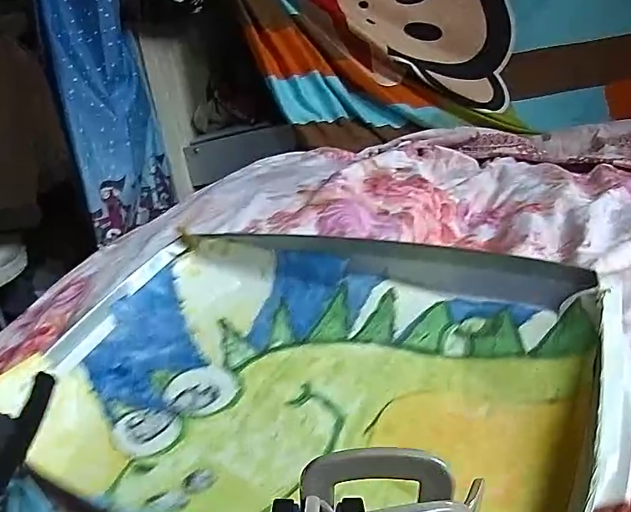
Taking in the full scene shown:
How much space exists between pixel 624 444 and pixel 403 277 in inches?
7.70

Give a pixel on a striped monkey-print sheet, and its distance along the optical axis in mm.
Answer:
[471, 5], 1355 mm

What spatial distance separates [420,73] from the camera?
54.51 inches

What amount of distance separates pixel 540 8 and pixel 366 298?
1.363m

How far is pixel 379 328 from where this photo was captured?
335mm

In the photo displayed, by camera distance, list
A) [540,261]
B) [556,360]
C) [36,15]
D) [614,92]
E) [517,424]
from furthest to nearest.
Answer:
[614,92]
[36,15]
[540,261]
[556,360]
[517,424]

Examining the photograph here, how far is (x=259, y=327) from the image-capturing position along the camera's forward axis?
36.6 centimetres

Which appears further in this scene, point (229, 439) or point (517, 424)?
point (229, 439)

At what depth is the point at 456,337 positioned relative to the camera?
31.1 cm

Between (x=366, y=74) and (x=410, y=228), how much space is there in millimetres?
975

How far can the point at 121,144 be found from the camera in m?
1.172

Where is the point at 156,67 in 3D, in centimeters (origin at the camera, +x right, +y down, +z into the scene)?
(-45.7, -58.5, 141.3)

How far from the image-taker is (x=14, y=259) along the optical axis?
1.045 metres

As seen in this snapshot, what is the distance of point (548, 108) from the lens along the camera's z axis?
1357mm

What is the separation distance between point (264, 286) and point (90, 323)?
0.143 m

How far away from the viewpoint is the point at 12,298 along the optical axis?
3.573ft

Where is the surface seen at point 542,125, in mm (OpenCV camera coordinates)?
(651, -413, 1372)
